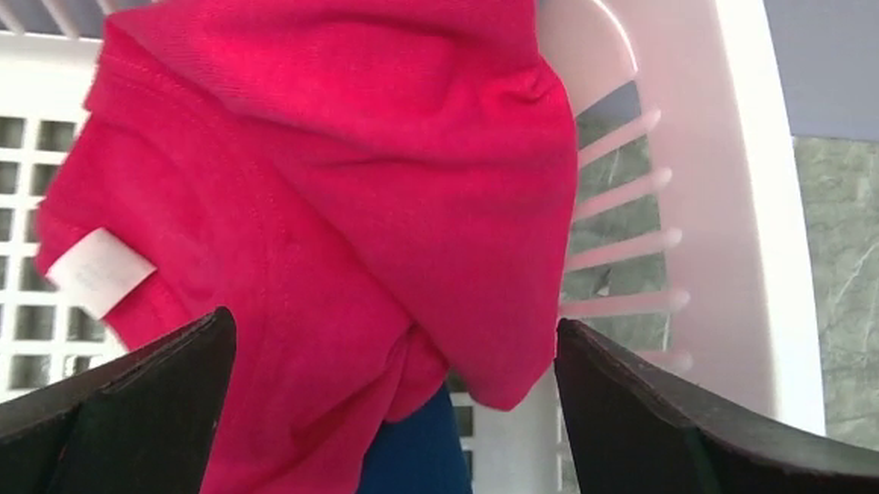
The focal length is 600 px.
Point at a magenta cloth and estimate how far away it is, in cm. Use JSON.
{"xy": [329, 137], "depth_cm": 17.6}
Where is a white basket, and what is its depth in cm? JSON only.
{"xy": [652, 0], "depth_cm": 18.4}
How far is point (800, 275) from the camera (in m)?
0.159
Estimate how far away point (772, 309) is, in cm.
15.7
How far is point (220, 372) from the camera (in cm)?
14.1
